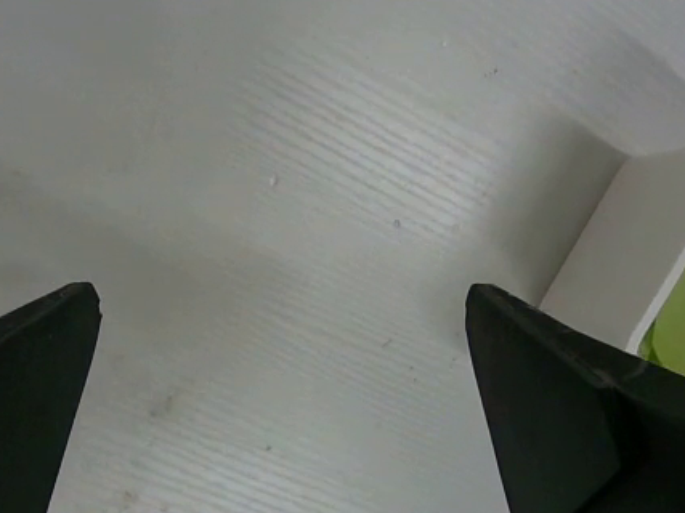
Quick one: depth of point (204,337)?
0.218 m.
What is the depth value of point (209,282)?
0.216 m.
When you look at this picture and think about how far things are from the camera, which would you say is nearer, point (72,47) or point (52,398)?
Point (52,398).
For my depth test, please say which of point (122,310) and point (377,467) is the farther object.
Point (377,467).
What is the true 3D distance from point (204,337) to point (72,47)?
0.105 m.
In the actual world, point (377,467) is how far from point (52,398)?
0.152 m.
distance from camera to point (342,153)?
0.223 m.
